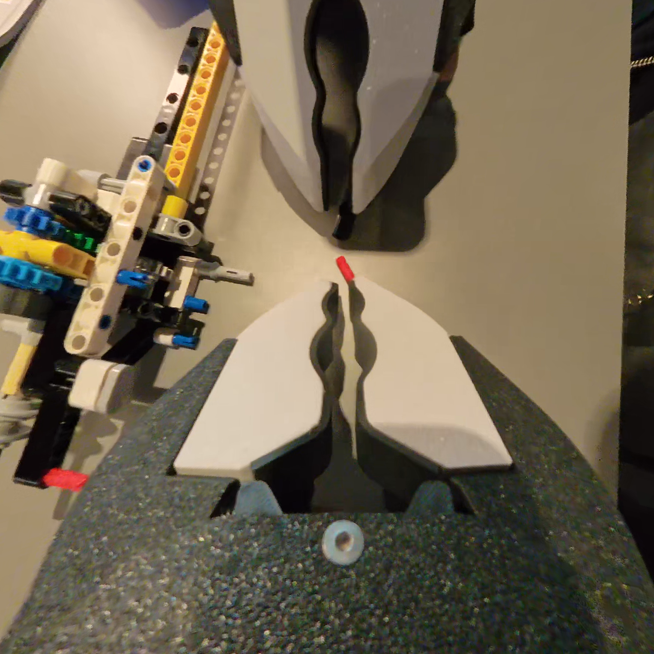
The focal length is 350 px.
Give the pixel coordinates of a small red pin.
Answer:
[344, 268]

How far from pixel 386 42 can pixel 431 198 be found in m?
0.069

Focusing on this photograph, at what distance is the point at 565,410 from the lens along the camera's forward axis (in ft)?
0.452

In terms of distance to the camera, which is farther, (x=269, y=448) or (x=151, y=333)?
(x=151, y=333)

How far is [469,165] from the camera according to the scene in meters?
0.157

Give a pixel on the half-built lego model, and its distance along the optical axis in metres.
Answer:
(113,274), 0.119 metres

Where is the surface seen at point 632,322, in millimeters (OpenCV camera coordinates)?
(154, -3, 164)

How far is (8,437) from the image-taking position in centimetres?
11.2

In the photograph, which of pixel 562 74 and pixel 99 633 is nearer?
pixel 99 633

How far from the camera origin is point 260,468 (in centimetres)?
6.6

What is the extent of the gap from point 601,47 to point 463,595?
24.7 cm

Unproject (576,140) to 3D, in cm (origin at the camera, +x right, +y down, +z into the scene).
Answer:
(12.2, -9.1, 15.5)

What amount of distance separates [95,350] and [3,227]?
104mm

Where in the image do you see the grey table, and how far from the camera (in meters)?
(491, 208), 0.153 meters

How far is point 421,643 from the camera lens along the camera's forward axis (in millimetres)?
42

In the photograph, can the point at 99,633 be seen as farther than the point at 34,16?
No

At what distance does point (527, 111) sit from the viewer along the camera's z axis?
159 millimetres

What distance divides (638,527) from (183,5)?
1.170ft

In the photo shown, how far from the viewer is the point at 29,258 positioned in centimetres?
10.5

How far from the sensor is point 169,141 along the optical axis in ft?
0.511
